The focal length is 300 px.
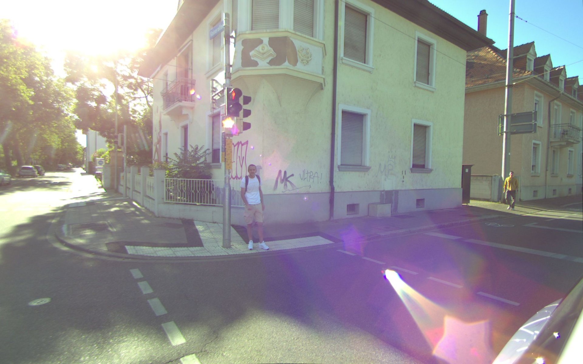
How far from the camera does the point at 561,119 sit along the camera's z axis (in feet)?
75.3

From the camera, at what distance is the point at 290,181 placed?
28.2 feet

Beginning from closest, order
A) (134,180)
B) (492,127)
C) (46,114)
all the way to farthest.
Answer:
(134,180) → (492,127) → (46,114)

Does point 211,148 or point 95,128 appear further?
point 95,128

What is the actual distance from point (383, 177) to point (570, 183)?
921 inches

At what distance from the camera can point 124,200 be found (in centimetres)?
1301

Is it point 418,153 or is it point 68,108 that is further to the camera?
point 68,108

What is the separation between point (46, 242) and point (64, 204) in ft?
25.7

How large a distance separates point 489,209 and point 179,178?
12931 millimetres

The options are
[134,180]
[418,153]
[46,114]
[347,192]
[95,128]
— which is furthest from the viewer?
[46,114]

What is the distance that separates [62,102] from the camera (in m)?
43.8

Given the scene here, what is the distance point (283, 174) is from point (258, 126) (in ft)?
4.79

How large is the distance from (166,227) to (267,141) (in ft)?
11.1

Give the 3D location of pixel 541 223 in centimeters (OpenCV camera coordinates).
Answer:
(854, 145, 1014)

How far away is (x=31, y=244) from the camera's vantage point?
6.14 metres

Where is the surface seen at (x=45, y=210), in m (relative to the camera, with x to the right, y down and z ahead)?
(-8.73, 1.12, 10.87)

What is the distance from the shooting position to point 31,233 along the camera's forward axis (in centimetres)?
722

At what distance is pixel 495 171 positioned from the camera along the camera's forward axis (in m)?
20.0

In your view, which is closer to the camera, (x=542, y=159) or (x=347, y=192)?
(x=347, y=192)

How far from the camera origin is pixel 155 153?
752 inches

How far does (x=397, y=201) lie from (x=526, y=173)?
43.4 feet

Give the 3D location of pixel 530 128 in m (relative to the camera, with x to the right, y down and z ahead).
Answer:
(12.89, -2.54, 15.99)

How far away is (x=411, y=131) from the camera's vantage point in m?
11.8
